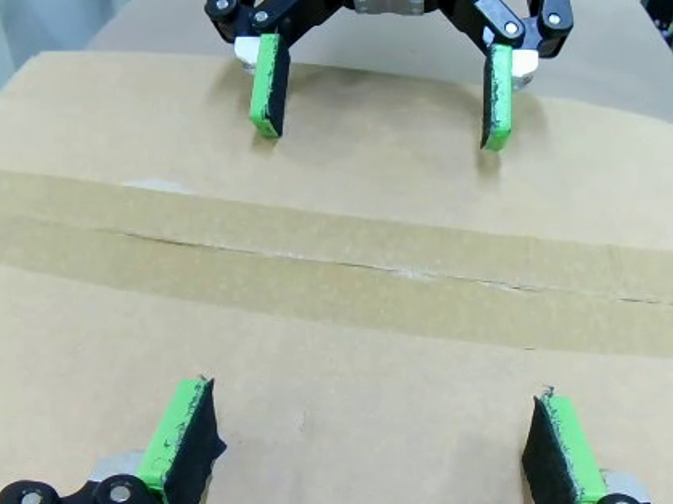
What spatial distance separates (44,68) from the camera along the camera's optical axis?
280 mm

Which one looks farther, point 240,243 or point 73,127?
point 73,127

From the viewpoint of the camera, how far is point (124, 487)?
0.10 meters

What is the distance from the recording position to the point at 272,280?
191 mm

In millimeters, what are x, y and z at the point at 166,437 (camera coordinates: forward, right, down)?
(116, -36, 39)

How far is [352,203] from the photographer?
21.5cm

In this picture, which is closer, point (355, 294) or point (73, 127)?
point (355, 294)

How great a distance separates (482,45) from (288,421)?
0.569 feet

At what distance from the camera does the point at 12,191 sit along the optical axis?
21.7cm

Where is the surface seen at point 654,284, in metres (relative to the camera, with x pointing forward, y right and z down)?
(0.190, 0.116, 0.012)

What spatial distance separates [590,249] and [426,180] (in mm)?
68

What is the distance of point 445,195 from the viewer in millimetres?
218

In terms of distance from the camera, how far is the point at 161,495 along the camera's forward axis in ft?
0.33

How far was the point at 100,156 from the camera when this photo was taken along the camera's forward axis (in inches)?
9.10

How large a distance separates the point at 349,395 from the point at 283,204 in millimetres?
81

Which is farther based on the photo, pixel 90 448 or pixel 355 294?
pixel 355 294
